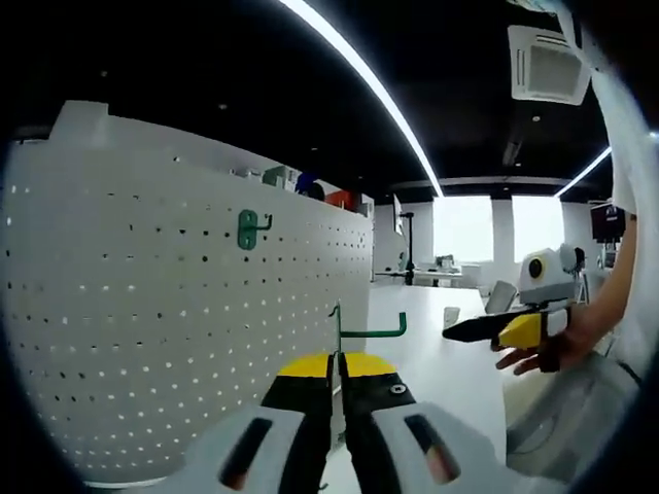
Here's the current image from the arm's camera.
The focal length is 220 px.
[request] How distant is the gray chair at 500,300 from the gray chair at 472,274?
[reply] ~126 inches
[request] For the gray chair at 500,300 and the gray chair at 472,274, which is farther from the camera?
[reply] The gray chair at 472,274
